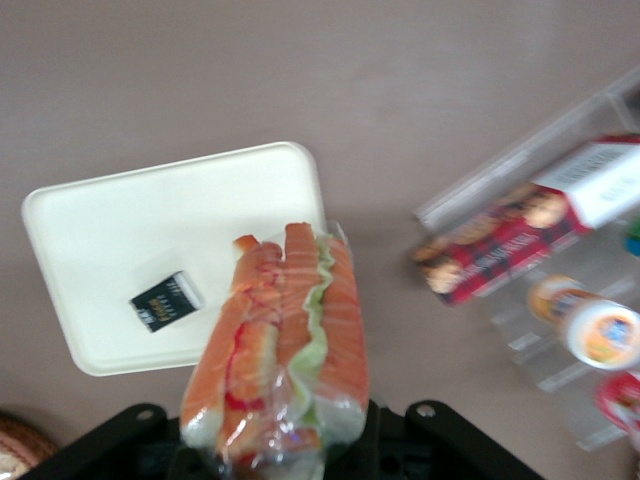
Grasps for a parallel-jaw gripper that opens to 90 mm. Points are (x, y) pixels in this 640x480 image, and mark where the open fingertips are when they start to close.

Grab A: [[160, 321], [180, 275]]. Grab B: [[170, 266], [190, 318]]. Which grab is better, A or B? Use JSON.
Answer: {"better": "B", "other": "too_narrow"}

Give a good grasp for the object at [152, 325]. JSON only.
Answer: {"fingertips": [[155, 275], [185, 321]]}

